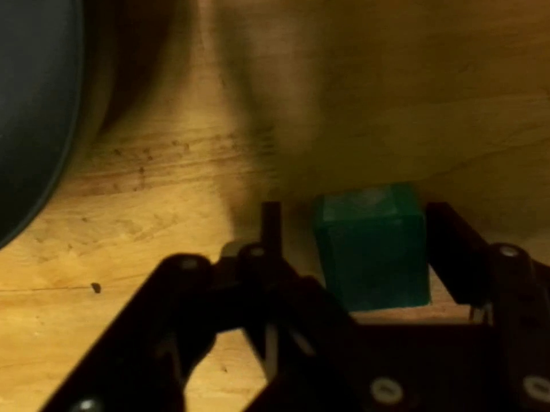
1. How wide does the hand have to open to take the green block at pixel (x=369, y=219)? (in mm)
37 mm
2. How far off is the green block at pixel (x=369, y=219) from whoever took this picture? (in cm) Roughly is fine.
15 cm
